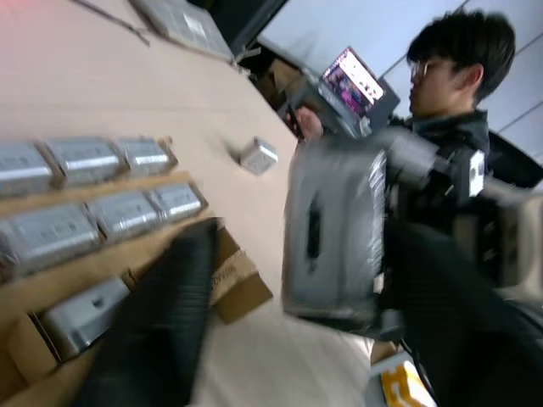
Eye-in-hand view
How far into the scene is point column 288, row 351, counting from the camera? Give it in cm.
29.8 centimetres
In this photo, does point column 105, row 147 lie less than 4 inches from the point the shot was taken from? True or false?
false
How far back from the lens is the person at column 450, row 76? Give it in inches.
35.0 inches
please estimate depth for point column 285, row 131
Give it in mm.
705 millimetres
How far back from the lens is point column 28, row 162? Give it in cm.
17.9 centimetres
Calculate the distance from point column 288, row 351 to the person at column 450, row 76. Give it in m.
0.888 metres
